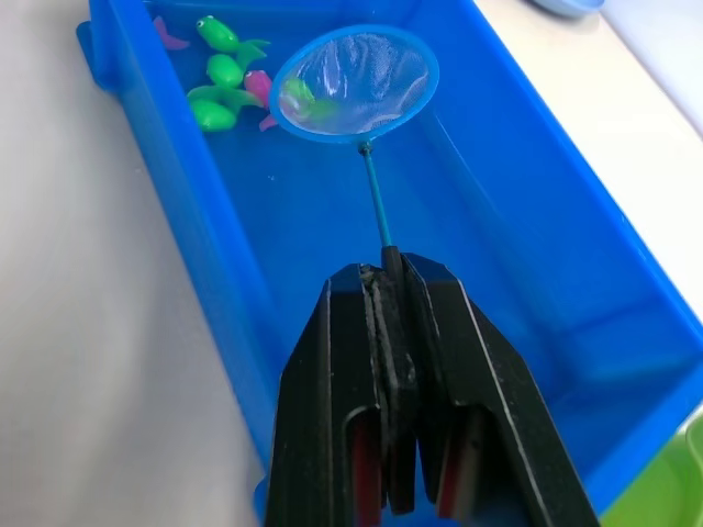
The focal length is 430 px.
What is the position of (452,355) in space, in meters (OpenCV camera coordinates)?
(0.014, 0.014, 0.062)

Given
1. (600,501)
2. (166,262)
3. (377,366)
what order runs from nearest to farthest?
(377,366) < (600,501) < (166,262)

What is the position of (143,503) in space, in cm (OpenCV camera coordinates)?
(-7.3, 8.6, 15.0)

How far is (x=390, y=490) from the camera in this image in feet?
0.217

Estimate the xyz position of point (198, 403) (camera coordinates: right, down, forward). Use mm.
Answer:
(-61, 57, 171)

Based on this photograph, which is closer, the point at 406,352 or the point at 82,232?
the point at 406,352

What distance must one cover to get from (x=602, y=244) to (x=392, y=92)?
13.1 centimetres

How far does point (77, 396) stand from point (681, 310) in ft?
0.857

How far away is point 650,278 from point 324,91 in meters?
0.179

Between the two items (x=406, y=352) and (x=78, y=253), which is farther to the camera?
(x=78, y=253)

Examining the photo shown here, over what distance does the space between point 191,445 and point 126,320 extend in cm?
5.7

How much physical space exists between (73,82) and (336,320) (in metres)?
0.223

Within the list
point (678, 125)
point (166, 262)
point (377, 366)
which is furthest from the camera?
point (678, 125)

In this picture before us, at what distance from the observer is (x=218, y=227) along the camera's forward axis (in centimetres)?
13.1

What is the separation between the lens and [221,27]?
8.98 inches

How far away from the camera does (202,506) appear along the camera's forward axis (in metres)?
0.156

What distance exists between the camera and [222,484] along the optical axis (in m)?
0.161

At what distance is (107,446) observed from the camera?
6.01 inches

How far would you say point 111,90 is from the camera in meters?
0.212

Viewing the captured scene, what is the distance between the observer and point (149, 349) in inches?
6.80

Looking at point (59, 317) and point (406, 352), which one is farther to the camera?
point (59, 317)

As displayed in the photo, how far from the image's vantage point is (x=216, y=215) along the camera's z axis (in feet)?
0.440

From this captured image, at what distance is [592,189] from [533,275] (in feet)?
0.188
